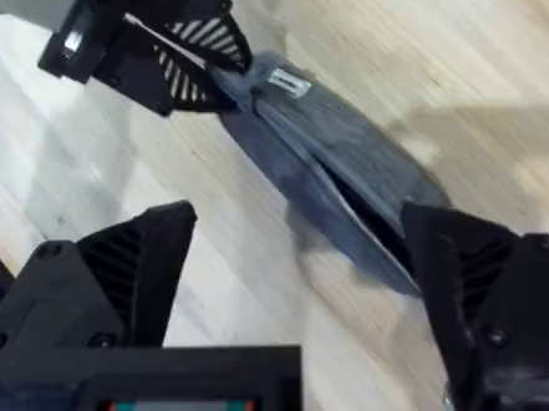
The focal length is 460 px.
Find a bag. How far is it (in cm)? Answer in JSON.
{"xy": [325, 161], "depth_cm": 29.5}
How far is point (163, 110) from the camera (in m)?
0.30
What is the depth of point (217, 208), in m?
0.41
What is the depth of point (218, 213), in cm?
41.3
